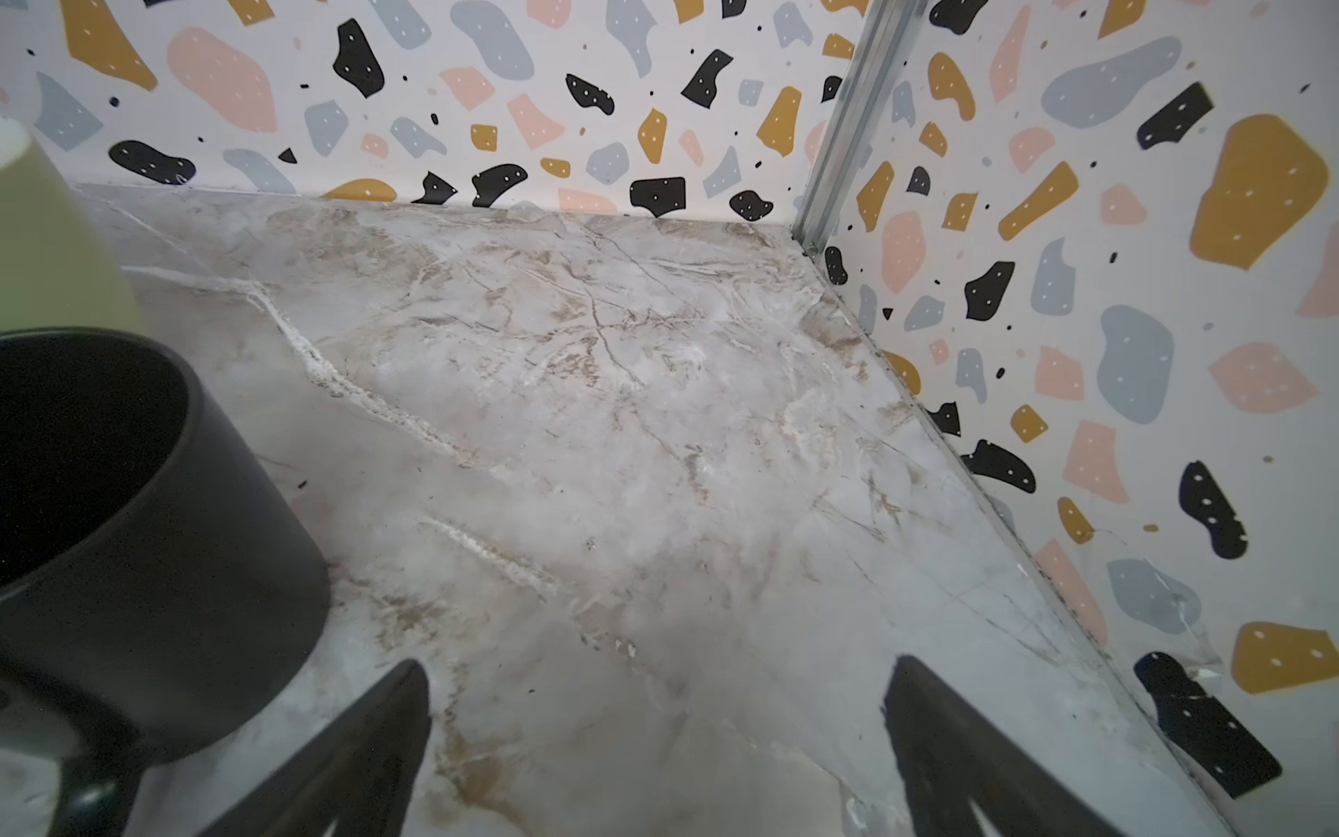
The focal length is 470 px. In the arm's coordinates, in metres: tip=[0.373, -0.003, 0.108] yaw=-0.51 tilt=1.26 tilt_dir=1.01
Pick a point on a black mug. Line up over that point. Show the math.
Black mug: at (164, 582)
Spot straight below the gripper: (612, 780)
Error right in the picture ≈ -0.118 m
Error up in the picture ≈ 0.025 m
Picture right, in the arm's axes = (cos(yaw), sin(yaw)) = (cos(-0.51), sin(-0.51)) = (0.873, -0.488)
Picture up, in the arm's axes = (-sin(yaw), cos(yaw)) = (0.488, 0.873)
Move = error right × picture right + error up × picture up = -0.118 × (0.873, -0.488) + 0.025 × (0.488, 0.873) = (-0.091, 0.079) m
New position = tip + move = (0.373, -0.003) + (-0.091, 0.079) = (0.282, 0.076) m
Length of the move = √((-0.091)² + 0.079²) = 0.121 m
Lined up before moving (within 0.02 m)? 0.121 ≥ 0.02, so no
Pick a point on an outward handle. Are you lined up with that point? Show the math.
Outward handle: at (100, 777)
Spot straight below the gripper: (612, 780)
Error right in the picture ≈ -0.146 m
Error up in the picture ≈ -0.003 m
Picture right, in the arm's axes = (cos(yaw), sin(yaw)) = (cos(-0.51), sin(-0.51)) = (0.873, -0.488)
Picture up, in the arm's axes = (-sin(yaw), cos(yaw)) = (0.488, 0.873)
Move = error right × picture right + error up × picture up = -0.146 × (0.873, -0.488) + (-0.003) × (0.488, 0.873) = (-0.129, 0.069) m
New position = tip + move = (0.373, -0.003) + (-0.129, 0.069) = (0.244, 0.066) m
Length of the move = √((-0.129)² + 0.069²) = 0.146 m
Lined up (within 0.02 m)? 0.146 ≥ 0.02, so no
